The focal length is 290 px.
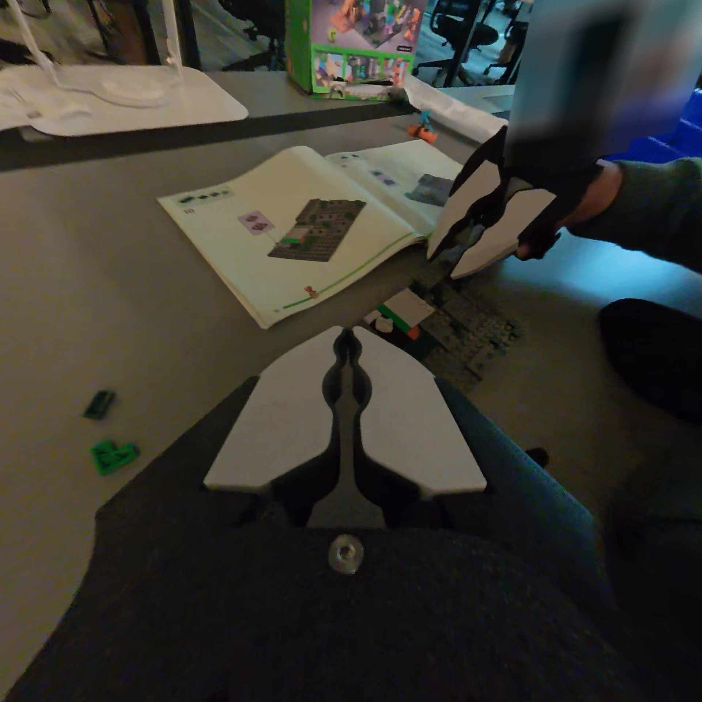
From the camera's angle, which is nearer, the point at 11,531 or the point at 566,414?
the point at 11,531

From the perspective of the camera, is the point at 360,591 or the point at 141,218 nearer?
the point at 360,591

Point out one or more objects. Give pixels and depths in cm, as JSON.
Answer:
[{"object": "open instruction booklet", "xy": [288, 231], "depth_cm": 27.2}, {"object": "grey table", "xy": [94, 265], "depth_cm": 21.6}, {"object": "green set box", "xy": [349, 49], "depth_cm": 43.9}]

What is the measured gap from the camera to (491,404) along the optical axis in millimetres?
217

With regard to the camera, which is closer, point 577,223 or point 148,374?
point 148,374

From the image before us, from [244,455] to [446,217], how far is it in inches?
10.20

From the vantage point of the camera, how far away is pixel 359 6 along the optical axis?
409 millimetres

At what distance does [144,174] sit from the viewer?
0.283m

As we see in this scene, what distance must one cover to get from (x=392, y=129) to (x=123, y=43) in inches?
85.25

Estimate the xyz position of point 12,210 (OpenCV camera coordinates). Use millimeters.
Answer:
(-263, -109, 229)

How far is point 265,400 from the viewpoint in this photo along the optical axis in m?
0.085

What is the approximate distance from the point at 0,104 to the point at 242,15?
2391 mm

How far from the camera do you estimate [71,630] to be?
0.043m

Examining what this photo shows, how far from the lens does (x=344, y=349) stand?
124mm

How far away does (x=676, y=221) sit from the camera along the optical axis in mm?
258

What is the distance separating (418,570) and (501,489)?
0.090 feet

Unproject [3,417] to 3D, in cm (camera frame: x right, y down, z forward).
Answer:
(-18.2, 3.5, 15.4)

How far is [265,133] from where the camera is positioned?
37.3cm
